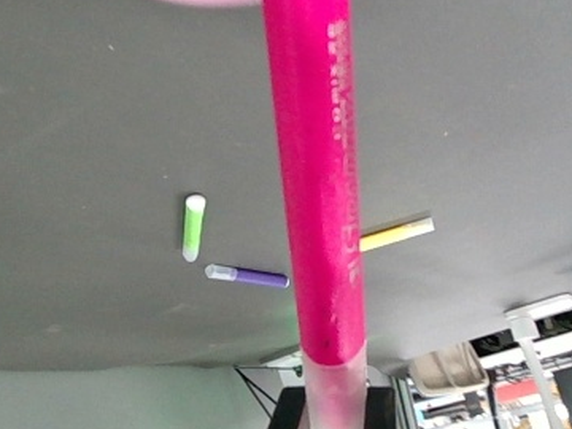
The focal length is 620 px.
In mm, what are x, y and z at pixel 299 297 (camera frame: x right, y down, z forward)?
(3, 17, 124)

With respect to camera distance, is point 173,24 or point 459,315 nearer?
point 173,24

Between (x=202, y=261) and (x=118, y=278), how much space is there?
87 mm

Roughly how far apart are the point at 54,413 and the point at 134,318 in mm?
285

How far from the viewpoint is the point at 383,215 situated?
24.97 inches

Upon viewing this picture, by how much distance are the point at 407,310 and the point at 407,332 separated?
23.6 centimetres

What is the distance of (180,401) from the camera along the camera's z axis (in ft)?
3.854

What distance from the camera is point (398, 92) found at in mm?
420

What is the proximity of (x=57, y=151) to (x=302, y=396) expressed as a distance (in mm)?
318

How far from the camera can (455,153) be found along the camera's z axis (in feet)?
1.715

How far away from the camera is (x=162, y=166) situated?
0.462m

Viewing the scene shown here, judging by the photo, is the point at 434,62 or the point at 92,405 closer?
the point at 434,62

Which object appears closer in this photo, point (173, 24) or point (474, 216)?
point (173, 24)

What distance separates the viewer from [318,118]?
0.315 feet

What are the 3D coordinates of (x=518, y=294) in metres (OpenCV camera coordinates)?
(0.465, 0.161, 1.179)

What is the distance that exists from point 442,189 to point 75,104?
0.354 m

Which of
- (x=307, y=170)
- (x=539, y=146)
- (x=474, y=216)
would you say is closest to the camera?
(x=307, y=170)

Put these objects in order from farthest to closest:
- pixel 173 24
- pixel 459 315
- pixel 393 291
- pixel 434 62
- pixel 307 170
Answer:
1. pixel 459 315
2. pixel 393 291
3. pixel 434 62
4. pixel 173 24
5. pixel 307 170

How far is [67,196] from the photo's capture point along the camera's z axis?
480 mm

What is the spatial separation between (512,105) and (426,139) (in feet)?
0.239

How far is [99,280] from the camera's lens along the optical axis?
0.662 meters

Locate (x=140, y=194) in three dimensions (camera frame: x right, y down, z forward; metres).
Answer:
(-0.110, -0.015, 0.500)

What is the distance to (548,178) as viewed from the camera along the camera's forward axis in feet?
2.027
